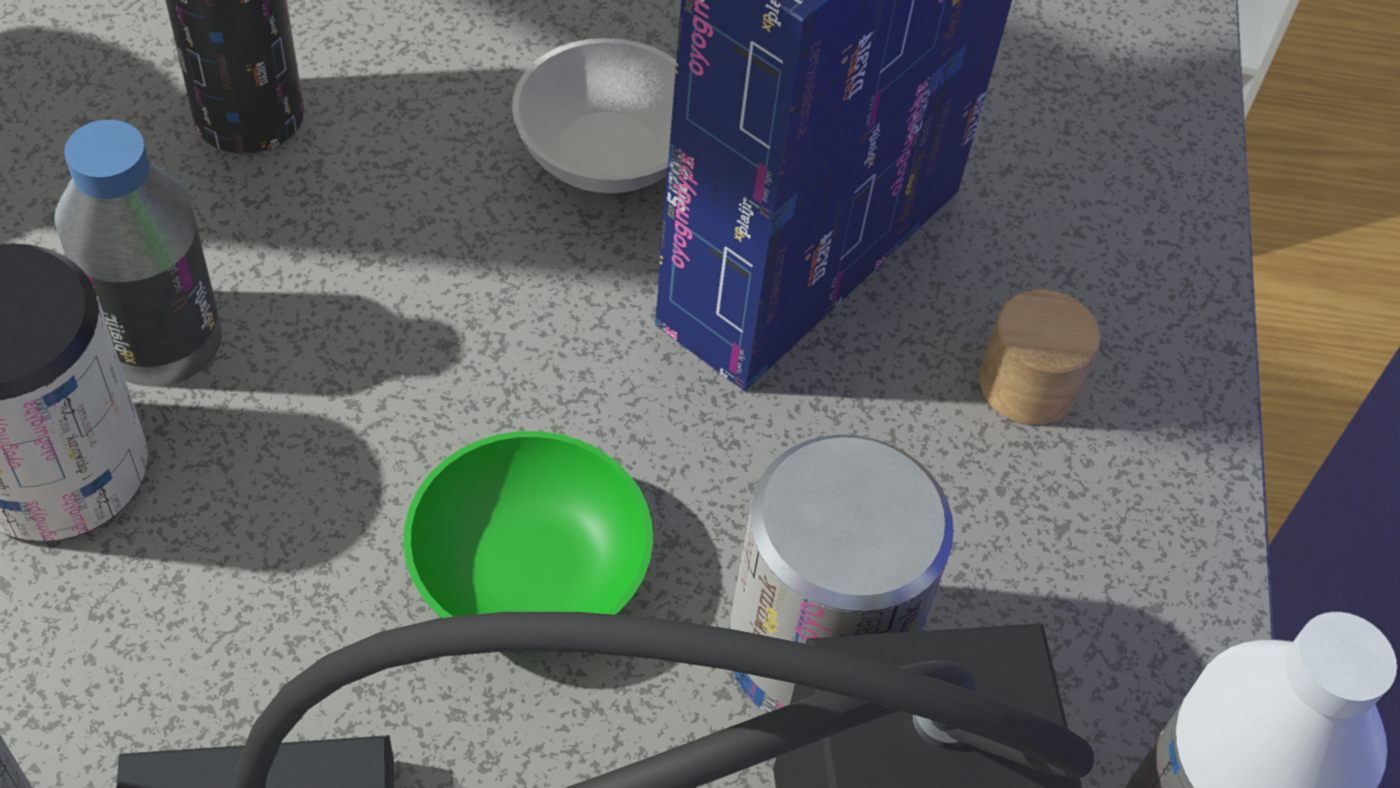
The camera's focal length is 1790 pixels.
Euclidean the can seen at (839, 548)–pixel (1034, 420): 20.0 cm.
direct distance pixel (1143, 587)–the bowl seen at (527, 528): 26.3 cm.
3D distance between the bottle seen at (139, 254) and pixel (975, 37): 36.0 cm.
the cylinder seen at (1039, 356) depth: 77.6 cm.
